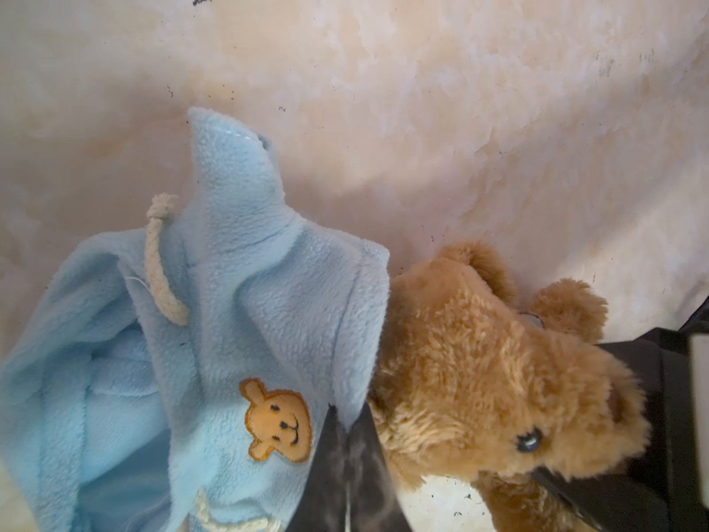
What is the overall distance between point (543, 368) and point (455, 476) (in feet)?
0.174

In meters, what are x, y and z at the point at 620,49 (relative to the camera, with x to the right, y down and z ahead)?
(0.247, -0.188, 0.276)

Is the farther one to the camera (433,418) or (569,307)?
(569,307)

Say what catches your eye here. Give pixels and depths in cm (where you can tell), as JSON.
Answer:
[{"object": "teddy bear", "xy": [490, 368], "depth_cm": 11.5}, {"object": "light blue shirt", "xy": [237, 299], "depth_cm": 10.3}, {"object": "cord", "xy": [154, 263]}]

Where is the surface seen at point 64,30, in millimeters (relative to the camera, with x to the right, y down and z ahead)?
(-126, -95, 120)

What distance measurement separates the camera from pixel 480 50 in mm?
210

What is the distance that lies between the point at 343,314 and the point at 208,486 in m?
0.096

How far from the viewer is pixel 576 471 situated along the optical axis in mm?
112

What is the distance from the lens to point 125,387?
125 mm

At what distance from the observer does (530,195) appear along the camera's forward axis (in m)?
0.244

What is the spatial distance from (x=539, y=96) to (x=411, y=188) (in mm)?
141

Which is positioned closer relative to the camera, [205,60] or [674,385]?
[674,385]

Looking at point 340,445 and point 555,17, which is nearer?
point 340,445

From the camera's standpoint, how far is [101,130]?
0.129 m

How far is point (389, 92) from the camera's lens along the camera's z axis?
0.605 feet

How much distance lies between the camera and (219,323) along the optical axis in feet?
0.339

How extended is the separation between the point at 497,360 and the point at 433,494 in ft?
0.563

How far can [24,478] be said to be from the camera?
114mm
